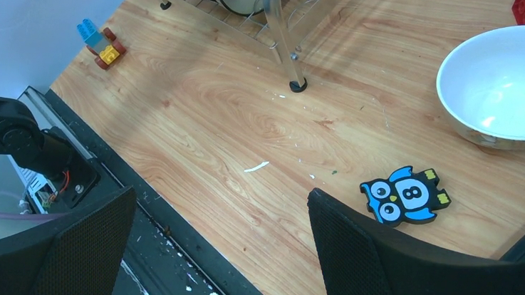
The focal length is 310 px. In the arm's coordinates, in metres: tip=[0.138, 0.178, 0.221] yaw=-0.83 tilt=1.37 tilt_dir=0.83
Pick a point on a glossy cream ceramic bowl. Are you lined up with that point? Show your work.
Glossy cream ceramic bowl: at (488, 70)
Going straight down, the gripper lands at: (307, 259)
Error right in the image ~ 0.201 m
Error up in the image ~ 0.158 m
Image right, in the arm's axes = (cos(yaw), sin(yaw)) = (cos(-0.83), sin(-0.83)) = (0.675, -0.738)
Image up, in the arm's axes = (-sin(yaw), cos(yaw)) = (0.738, 0.675)
Move = error right * image right + error up * image up = 0.201 * (0.675, -0.738) + 0.158 * (0.738, 0.675) = (0.252, -0.042) m
Goal = tip + move = (0.138, 0.178) + (0.252, -0.042) = (0.390, 0.136) m
Length of the move = sqrt(0.252**2 + (-0.042)**2) = 0.255 m
Lined up (within 0.02 m)? 0.255 >= 0.02, so no
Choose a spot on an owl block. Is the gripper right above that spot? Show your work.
Owl block: at (404, 197)
Going straight down, the gripper lands at: (307, 259)
Error right in the image ~ 0.102 m
Error up in the image ~ 0.046 m
Image right, in the arm's axes = (cos(yaw), sin(yaw)) = (cos(-0.83), sin(-0.83)) = (0.675, -0.738)
Image up, in the arm's axes = (-sin(yaw), cos(yaw)) = (0.738, 0.675)
Move = error right * image right + error up * image up = 0.102 * (0.675, -0.738) + 0.046 * (0.738, 0.675) = (0.103, -0.044) m
Goal = tip + move = (0.138, 0.178) + (0.103, -0.044) = (0.241, 0.134) m
Length of the move = sqrt(0.103**2 + (-0.044)**2) = 0.112 m
Lined up (within 0.02 m)? 0.112 >= 0.02, so no
